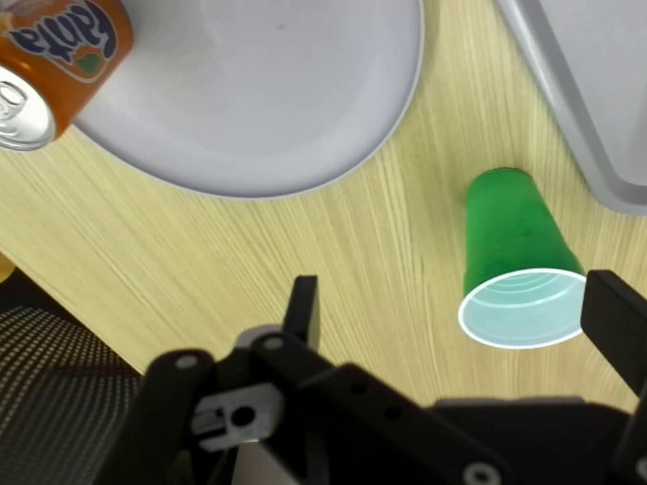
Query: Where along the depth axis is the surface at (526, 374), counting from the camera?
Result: 24.0 inches
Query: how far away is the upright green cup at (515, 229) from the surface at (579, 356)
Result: 13.2 inches
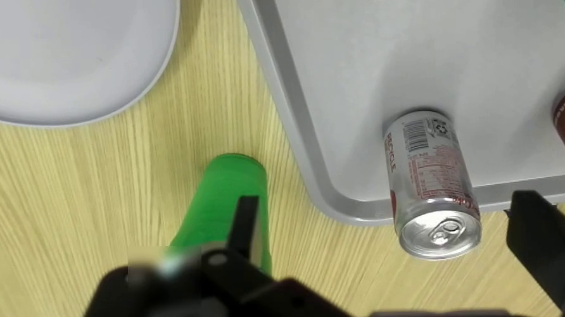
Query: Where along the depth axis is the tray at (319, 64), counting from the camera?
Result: 13.3 inches
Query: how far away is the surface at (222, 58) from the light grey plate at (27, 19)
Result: 5.4 inches
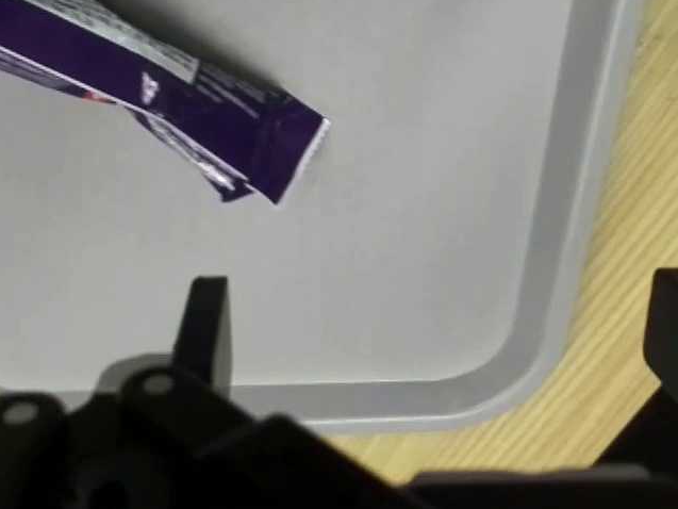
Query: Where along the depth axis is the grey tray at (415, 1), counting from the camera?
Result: 10.9 inches
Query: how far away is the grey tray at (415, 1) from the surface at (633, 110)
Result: 4.0 inches
